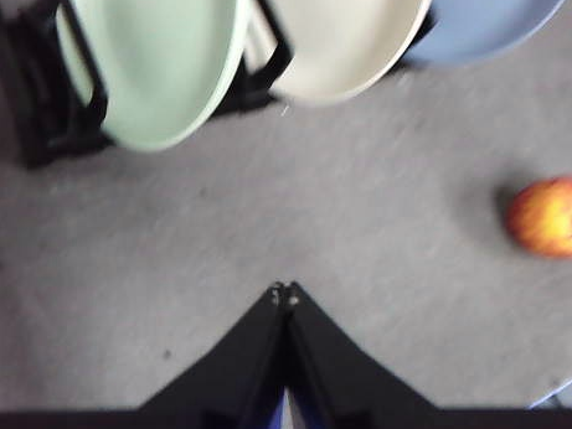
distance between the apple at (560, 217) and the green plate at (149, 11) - 35.1 cm
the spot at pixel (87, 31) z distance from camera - 40.3 cm
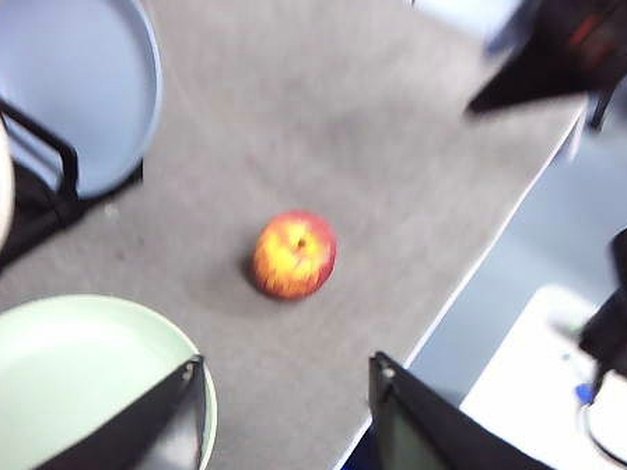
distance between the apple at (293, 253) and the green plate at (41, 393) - 21.8 cm
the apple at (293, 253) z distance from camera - 51.9 cm
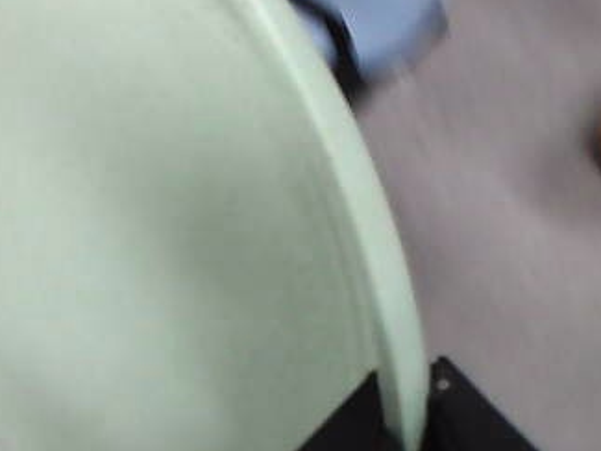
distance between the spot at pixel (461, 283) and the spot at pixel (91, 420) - 32.8 cm
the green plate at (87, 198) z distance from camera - 19.3 cm
